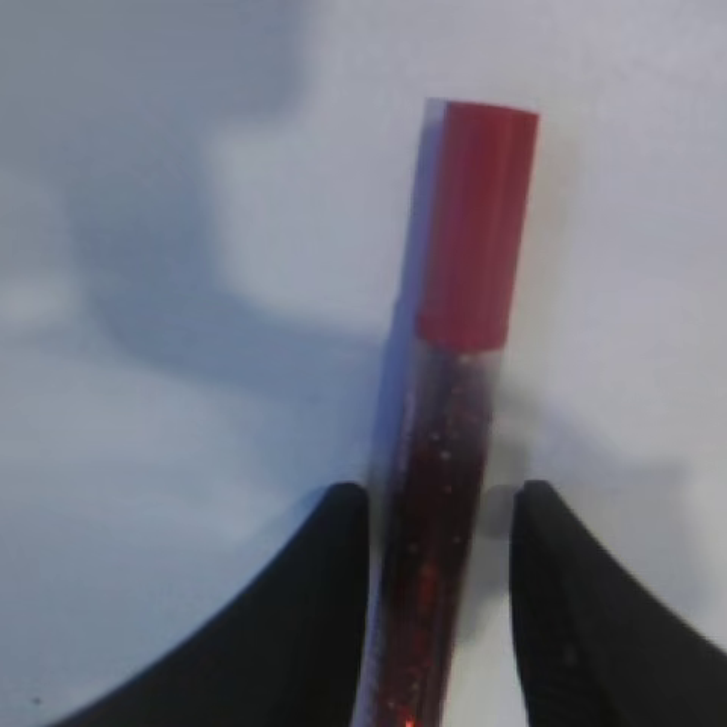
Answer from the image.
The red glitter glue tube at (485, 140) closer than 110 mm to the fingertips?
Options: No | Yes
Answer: Yes
